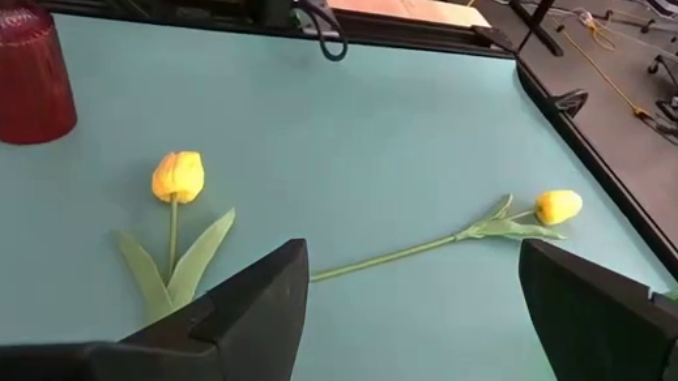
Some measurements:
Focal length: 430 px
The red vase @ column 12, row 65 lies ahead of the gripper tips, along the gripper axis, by 182 mm.
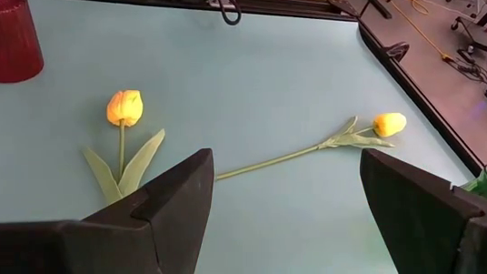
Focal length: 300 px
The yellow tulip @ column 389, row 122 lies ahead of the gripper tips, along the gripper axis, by 305 mm.
